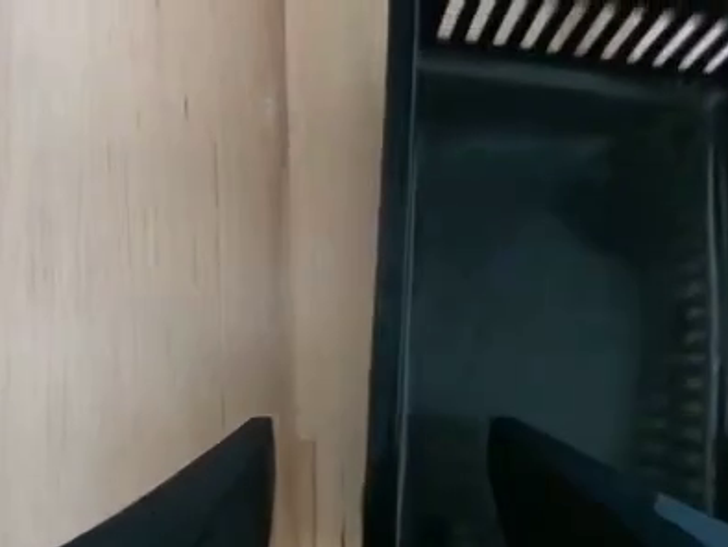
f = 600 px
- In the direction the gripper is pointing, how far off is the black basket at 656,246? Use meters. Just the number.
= 0.056
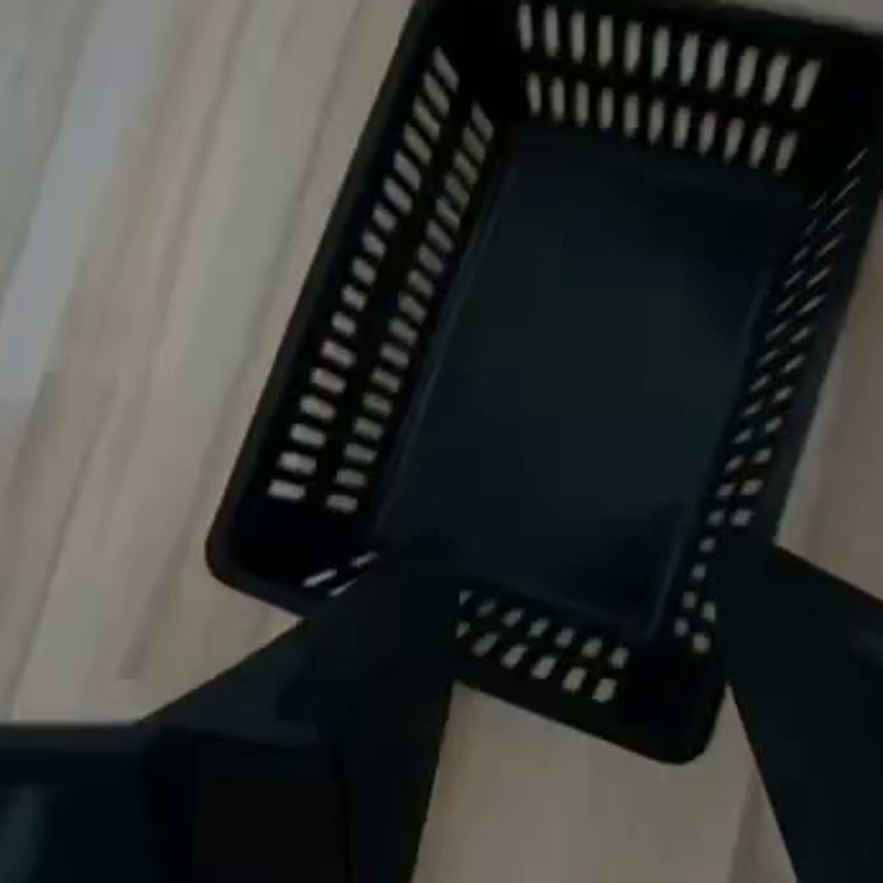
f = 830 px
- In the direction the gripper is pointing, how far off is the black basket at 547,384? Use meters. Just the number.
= 0.118
